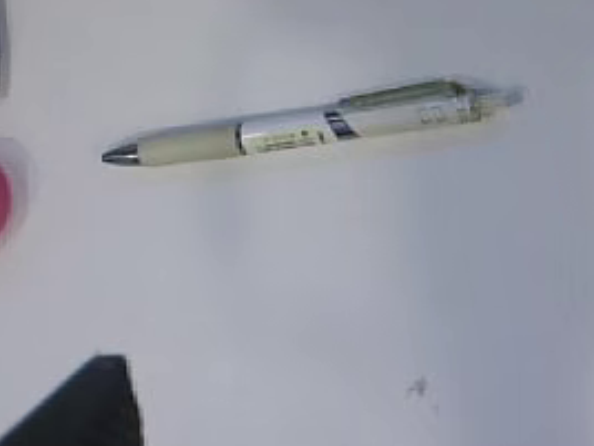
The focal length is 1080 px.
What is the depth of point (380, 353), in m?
0.376
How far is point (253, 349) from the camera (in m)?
0.387
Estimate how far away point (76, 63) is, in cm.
40.3
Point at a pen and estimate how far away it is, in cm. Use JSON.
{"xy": [431, 105], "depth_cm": 36.2}
